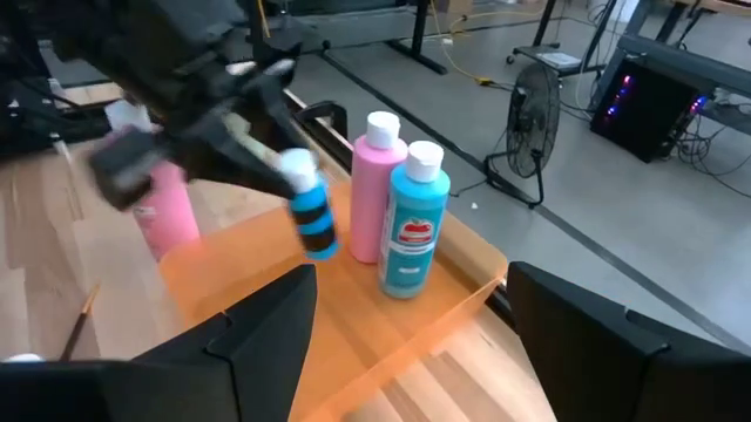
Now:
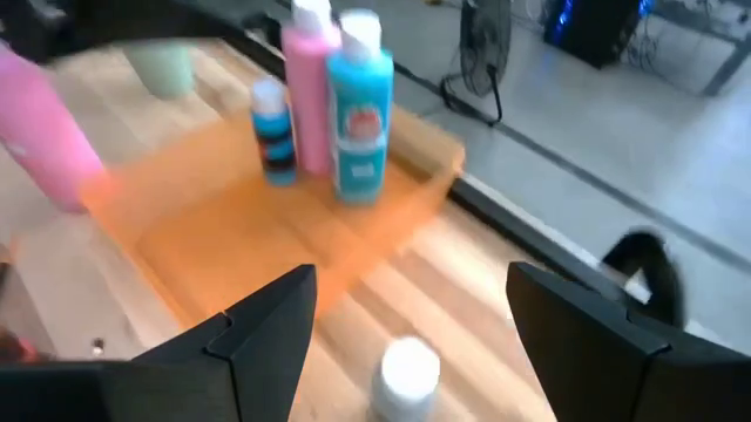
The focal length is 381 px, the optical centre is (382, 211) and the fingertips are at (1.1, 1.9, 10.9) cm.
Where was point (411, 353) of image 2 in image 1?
out of view
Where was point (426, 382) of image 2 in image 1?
out of view
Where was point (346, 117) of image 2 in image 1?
[402, 224]
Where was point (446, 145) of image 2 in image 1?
[491, 256]
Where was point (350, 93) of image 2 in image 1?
[408, 203]
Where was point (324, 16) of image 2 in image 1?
[394, 135]
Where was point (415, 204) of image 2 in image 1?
[456, 309]
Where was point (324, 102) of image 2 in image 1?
[382, 206]
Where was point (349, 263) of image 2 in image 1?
[387, 362]
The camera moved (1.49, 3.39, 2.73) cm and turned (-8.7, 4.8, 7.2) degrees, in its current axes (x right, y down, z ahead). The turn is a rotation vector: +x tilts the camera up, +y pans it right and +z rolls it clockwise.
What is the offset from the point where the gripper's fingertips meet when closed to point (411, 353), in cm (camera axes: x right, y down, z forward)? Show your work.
Match in image 1: out of view, so can't triangulate
Depth ≈ 18.0 cm
Right of the camera = (x − centre x) × depth / focal length = (411 − 382) × 18.0 / 381 = 1.4 cm
Down from the camera = (y − centre y) × depth / focal length = (353 − 211) × 18.0 / 381 = 6.7 cm
Offset = (right, down, depth) − fingertips = (1.4, 6.7, 18.0) − (1.1, 1.9, 10.9) = (0.3, 4.8, 7.1) cm
Between the fingers? no
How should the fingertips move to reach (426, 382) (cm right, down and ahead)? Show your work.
Match in image 1: out of view, so can't triangulate
Depth ≈ 17.1 cm
Right of the camera = (x − centre x) × depth / focal length = (426 − 382) × 17.1 / 381 = 2.0 cm
Down from the camera = (y − centre y) × depth / focal length = (382 − 211) × 17.1 / 381 = 7.7 cm
Offset = (right, down, depth) − fingertips = (2.0, 7.7, 17.1) − (1.1, 1.9, 10.9) = (0.9, 5.8, 6.2) cm
Between the fingers? no
